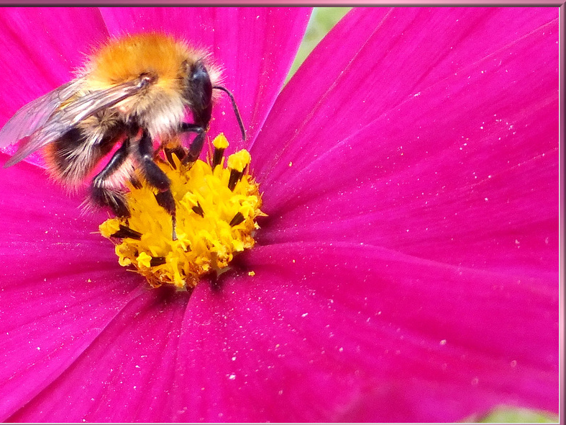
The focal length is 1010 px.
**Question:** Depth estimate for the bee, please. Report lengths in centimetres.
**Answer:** 6.5 cm

